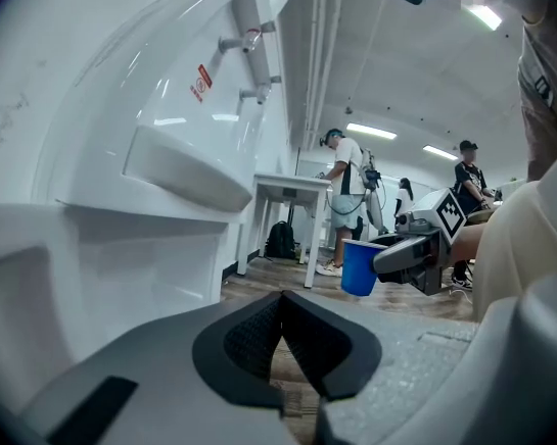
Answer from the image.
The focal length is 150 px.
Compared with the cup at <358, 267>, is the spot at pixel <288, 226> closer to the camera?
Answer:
No.
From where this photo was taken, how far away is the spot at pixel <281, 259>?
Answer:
Roughly 197.3 cm.
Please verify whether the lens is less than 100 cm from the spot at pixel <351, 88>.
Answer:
No.
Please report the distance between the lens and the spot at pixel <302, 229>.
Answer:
Roughly 346.4 cm.
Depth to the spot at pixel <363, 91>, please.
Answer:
Roughly 263.3 cm.
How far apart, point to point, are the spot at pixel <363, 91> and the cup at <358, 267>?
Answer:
Roughly 442.1 cm.
